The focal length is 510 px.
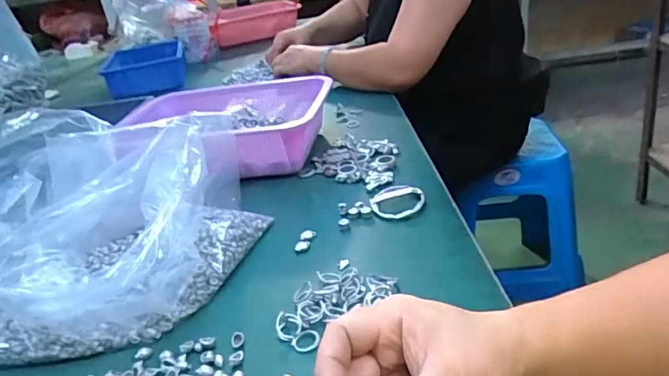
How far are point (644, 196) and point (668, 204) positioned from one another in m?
0.070

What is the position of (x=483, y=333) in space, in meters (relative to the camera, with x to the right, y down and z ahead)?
(0.080, 0.077, 0.271)

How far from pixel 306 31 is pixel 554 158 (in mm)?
613

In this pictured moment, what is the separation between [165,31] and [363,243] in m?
1.097

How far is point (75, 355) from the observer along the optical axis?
0.436 m

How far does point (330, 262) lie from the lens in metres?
0.495

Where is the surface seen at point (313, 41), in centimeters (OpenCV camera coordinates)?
(-4.8, -33.5, 115.3)

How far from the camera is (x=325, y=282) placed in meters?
0.456

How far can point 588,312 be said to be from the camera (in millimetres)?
296

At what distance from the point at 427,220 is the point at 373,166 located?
5.54 inches

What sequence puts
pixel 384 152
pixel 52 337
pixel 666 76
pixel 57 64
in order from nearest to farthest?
pixel 52 337 → pixel 384 152 → pixel 57 64 → pixel 666 76

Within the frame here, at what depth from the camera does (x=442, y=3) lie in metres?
0.831

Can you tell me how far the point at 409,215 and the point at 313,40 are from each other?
0.726 m

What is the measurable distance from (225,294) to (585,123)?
6.709ft

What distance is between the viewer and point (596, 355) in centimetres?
29.1

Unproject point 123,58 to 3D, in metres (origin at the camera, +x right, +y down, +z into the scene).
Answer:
(-0.546, -0.339, 1.343)

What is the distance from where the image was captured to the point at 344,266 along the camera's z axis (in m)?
0.481

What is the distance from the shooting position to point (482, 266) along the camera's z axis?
45.1 cm

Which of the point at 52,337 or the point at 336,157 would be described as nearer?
the point at 52,337

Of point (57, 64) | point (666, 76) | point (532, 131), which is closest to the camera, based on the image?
point (532, 131)

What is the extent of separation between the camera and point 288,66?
101.5cm

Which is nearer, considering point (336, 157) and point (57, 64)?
point (336, 157)

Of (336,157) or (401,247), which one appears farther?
(336,157)
